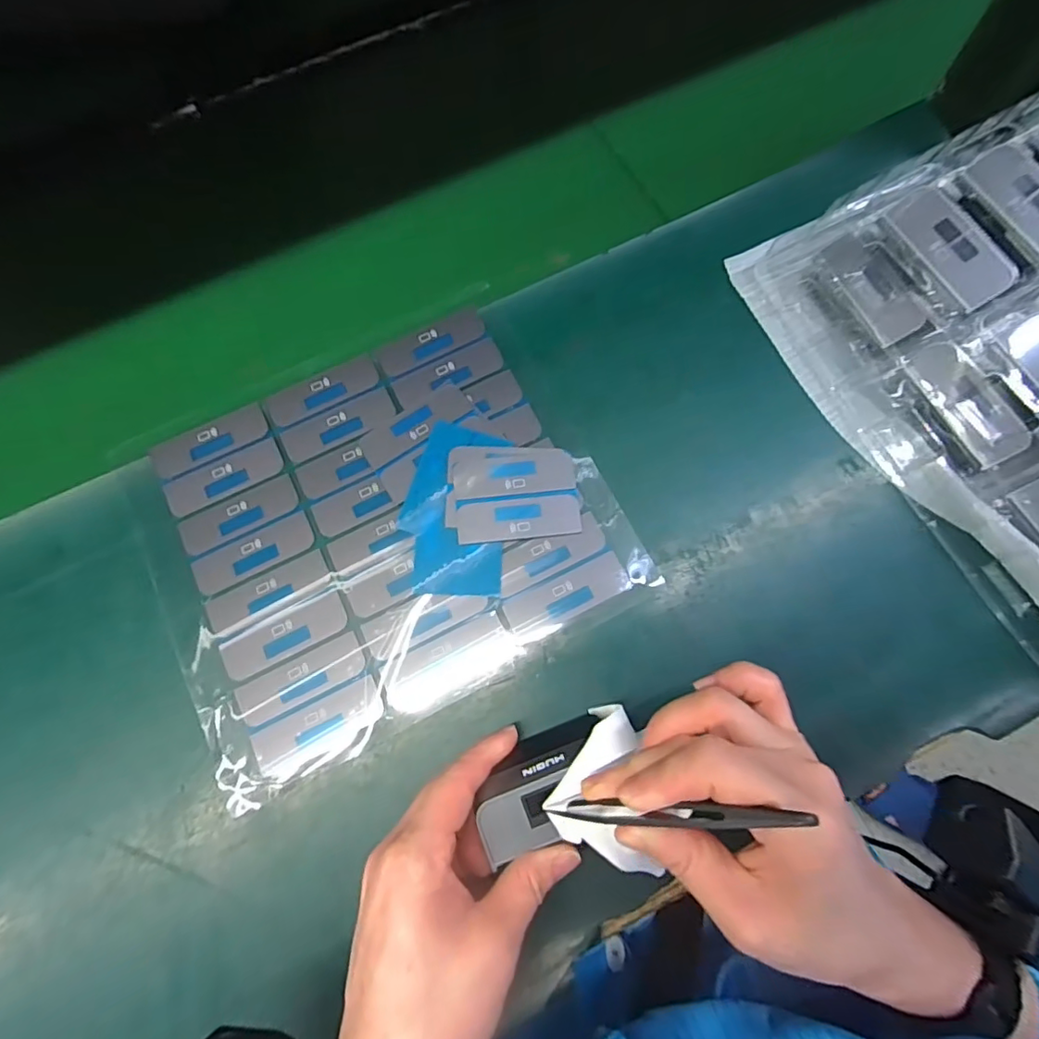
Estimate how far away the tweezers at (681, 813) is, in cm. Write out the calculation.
Opposite edges: (546, 811), (818, 818)
Physical size across the line of sight: about 10.2 cm
Apparent size = sqrt((818 - 546)^2 + (818 - 811)^2) = 272 px
Focal length: about 540 px
Depth = focal length * physical size / apparent size = 540 * 10.2 / 272 = 20.2 cm
